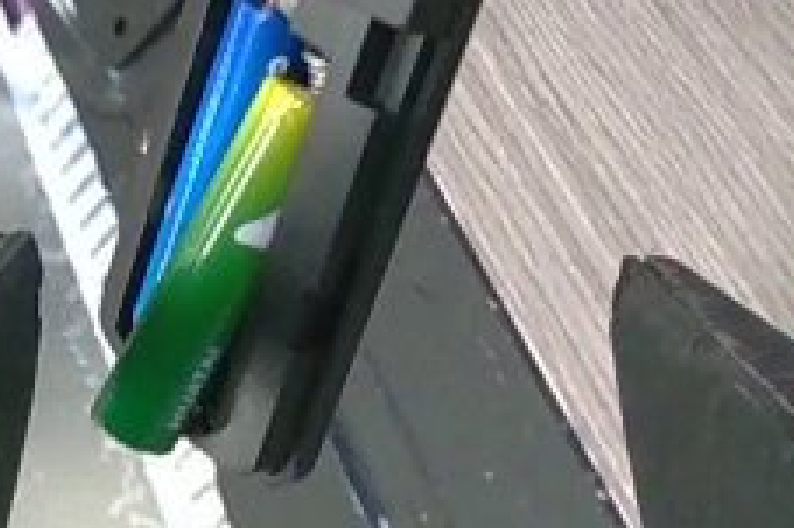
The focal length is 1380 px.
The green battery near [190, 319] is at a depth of 146 mm.
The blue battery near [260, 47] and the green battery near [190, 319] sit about 30 mm from each other.
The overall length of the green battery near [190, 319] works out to 43 mm.
